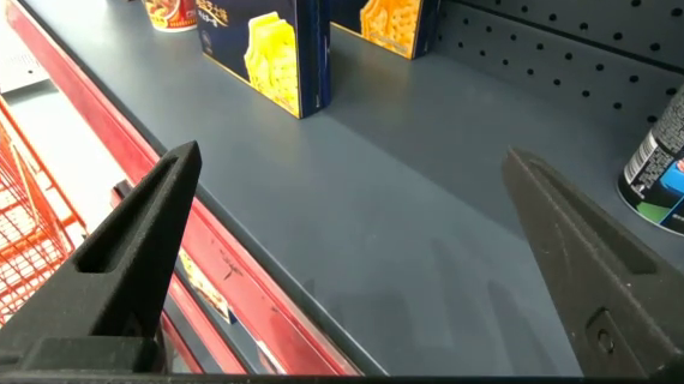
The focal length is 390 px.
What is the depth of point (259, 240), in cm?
25.7
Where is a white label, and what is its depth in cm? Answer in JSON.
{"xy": [648, 144], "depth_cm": 25.9}
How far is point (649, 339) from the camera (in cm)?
6.6
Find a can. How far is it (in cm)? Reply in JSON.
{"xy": [665, 180], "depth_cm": 25.0}
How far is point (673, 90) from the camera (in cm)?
31.2
